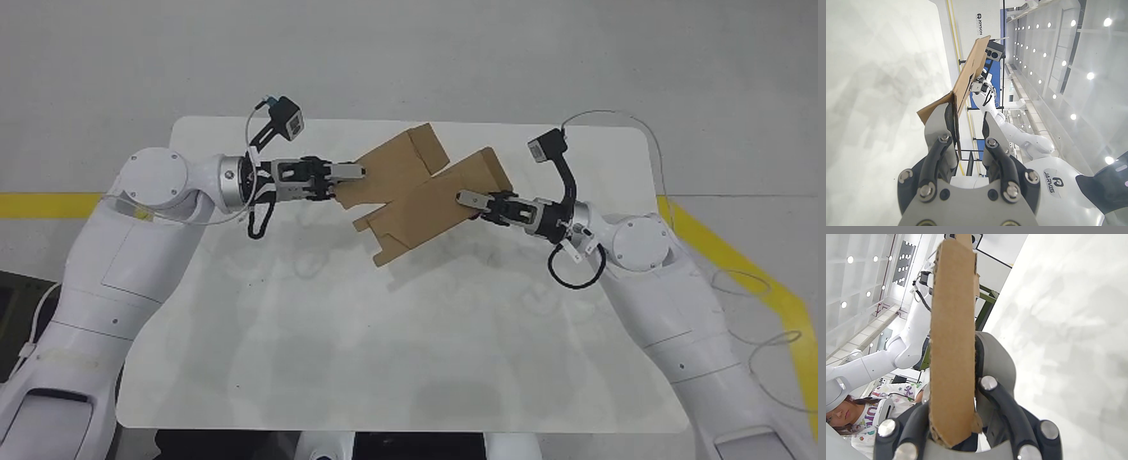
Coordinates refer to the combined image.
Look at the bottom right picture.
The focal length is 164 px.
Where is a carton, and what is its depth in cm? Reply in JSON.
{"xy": [952, 306], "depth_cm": 7.6}
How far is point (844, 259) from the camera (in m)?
4.30
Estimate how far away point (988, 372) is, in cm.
9.7
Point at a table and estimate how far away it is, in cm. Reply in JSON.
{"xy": [1102, 341], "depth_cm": 22.6}
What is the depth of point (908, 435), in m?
0.06
